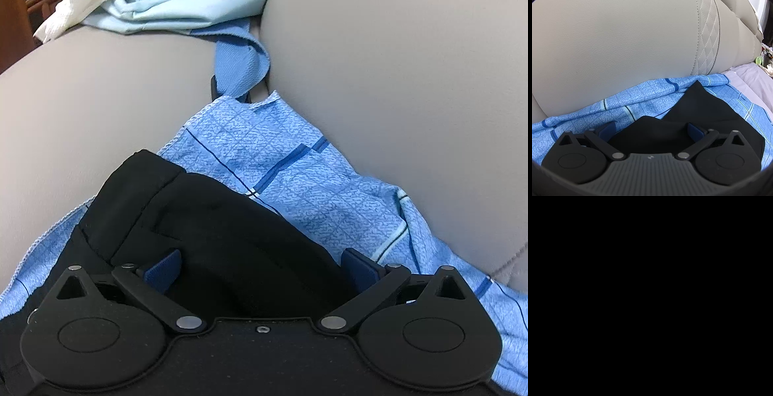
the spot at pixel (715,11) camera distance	0.162 metres
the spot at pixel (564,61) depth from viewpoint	0.101 metres
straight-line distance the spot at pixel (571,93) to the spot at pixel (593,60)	0.056 metres
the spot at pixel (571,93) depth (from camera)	0.126 metres
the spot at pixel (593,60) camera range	0.121 metres
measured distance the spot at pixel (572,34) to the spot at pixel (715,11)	0.271 metres
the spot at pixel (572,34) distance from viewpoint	0.090 metres
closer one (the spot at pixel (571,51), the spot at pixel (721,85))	The spot at pixel (571,51)
